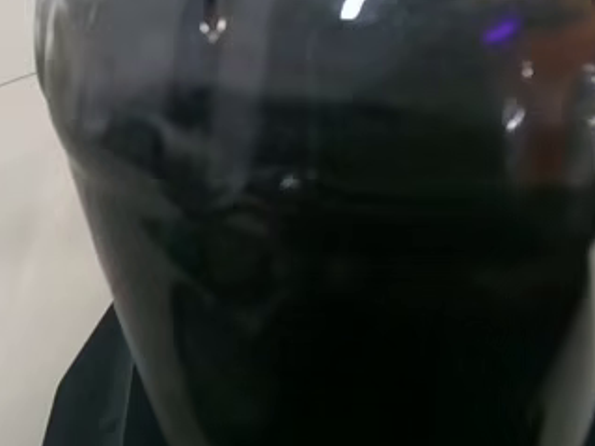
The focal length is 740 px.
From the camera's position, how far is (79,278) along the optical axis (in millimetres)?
170

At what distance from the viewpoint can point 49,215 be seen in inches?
7.37

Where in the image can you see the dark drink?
(364, 318)

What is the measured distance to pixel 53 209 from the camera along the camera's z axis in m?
0.189

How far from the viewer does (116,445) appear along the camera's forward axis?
0.063 metres

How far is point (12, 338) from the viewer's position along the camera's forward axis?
15.8 centimetres

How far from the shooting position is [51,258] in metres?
0.176

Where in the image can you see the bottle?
(345, 168)

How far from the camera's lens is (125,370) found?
0.070 metres

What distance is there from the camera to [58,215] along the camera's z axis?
0.613ft
